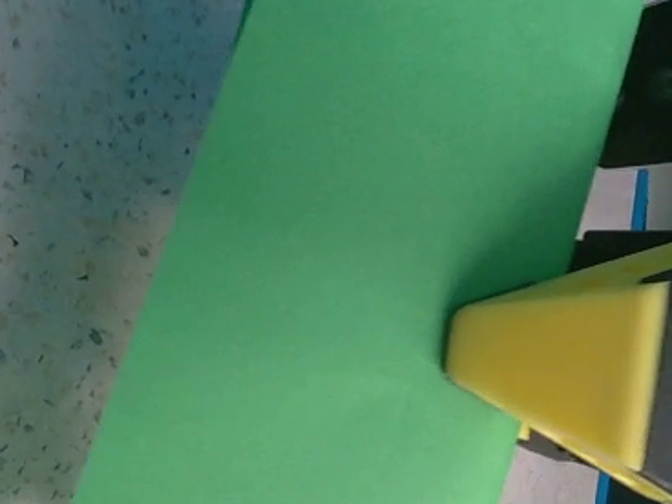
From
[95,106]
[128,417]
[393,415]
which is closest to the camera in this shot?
[128,417]

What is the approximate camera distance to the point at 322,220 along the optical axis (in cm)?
13.6

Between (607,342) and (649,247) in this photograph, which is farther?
(649,247)

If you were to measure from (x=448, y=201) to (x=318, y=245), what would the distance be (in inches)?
1.19

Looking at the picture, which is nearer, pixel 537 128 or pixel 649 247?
pixel 537 128

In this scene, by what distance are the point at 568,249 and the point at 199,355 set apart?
0.289 feet

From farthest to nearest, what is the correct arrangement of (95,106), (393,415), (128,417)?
1. (95,106)
2. (393,415)
3. (128,417)

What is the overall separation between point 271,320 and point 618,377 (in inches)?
2.49

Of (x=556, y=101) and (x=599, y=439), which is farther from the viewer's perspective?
(x=556, y=101)

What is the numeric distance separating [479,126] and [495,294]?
35 mm

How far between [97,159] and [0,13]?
3.9cm

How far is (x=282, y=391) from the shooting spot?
13.2 centimetres

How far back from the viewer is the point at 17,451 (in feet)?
0.536

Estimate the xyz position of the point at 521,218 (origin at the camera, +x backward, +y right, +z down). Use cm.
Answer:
(-15.7, 4.0, -0.7)

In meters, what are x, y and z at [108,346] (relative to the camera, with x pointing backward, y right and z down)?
(-0.184, -0.060, 0.025)

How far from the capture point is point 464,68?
0.147 metres

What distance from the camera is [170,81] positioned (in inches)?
7.64

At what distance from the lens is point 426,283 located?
146mm

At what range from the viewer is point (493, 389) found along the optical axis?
0.451ft

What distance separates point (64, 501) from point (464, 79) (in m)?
0.141

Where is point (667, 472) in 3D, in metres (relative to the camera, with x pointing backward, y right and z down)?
(-0.131, 0.060, 0.040)

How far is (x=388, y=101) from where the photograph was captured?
14.1 centimetres

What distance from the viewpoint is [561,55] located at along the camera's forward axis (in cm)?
15.6
